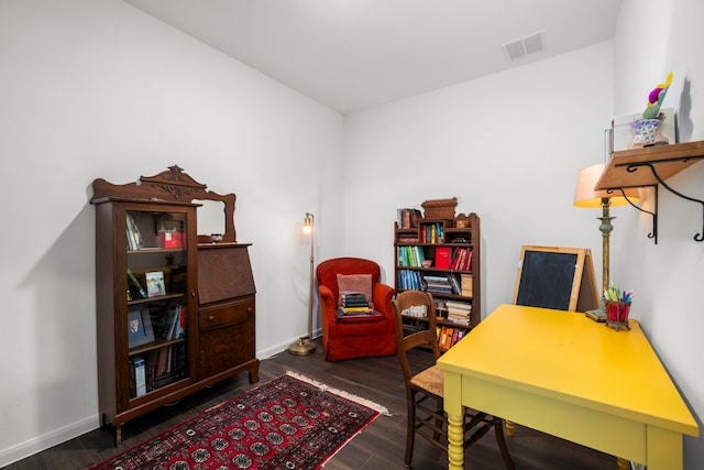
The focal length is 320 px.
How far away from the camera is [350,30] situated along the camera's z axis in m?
2.65

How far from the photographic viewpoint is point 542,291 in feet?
9.05

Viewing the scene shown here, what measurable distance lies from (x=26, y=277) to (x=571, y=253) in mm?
3922

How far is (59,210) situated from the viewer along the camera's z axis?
2.03 metres

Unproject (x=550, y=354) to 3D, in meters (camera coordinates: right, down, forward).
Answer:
(0.75, 0.45, 1.21)

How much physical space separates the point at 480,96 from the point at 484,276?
1.93m

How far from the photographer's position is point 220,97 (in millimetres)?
2979

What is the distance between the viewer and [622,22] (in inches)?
92.8

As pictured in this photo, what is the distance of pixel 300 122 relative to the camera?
381cm

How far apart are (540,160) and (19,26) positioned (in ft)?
13.2

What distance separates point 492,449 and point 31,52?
3.67 metres

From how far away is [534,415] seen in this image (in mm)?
996

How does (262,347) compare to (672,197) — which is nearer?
(672,197)

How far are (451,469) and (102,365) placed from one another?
7.29ft

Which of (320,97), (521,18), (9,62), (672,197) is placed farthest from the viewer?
(320,97)

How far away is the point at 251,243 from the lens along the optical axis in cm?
294

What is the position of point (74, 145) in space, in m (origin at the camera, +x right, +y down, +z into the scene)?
(-1.82, -0.58, 2.09)

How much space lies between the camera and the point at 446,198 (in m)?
3.61

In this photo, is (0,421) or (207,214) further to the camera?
(207,214)

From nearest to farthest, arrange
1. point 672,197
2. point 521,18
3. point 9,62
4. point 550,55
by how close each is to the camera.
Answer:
point 672,197 → point 9,62 → point 521,18 → point 550,55

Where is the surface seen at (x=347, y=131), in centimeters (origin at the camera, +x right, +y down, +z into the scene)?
(-7, -146, 449)

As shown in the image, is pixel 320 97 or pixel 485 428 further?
pixel 320 97

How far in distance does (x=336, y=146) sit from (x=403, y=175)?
41.6 inches
